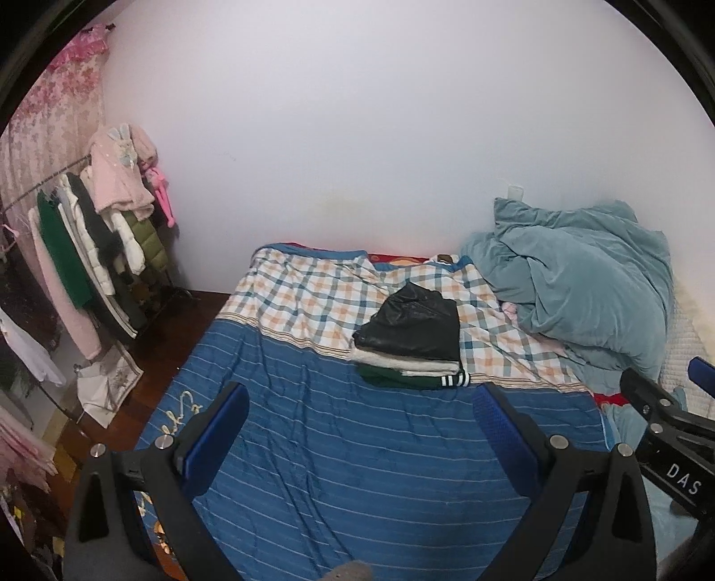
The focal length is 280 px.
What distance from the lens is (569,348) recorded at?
29.64 inches

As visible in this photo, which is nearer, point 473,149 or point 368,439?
point 368,439

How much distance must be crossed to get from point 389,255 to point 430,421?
0.875 meters

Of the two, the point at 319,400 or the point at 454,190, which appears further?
the point at 454,190

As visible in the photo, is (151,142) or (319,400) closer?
(319,400)

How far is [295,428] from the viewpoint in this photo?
68.4cm

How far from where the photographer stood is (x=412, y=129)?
3.151 ft

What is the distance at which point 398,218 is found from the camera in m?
1.233

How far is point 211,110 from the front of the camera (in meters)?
0.989

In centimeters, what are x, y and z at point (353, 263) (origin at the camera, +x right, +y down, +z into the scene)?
(-2.0, -18.4, 124.8)

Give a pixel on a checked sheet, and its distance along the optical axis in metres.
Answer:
(309, 300), 1.093 metres

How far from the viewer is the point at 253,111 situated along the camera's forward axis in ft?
3.258

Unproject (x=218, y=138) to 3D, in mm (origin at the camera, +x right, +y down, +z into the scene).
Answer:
(-721, -853, 1094)

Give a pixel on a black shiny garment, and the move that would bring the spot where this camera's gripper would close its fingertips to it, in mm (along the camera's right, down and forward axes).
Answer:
(413, 323), offset (154, 19, 623)

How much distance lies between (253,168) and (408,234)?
847 mm

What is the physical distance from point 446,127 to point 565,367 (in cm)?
103.2

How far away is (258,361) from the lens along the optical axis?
856mm

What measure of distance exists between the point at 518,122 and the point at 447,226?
0.608m

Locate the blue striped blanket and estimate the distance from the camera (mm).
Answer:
(357, 469), 588 mm

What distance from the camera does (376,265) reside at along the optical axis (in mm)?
1271
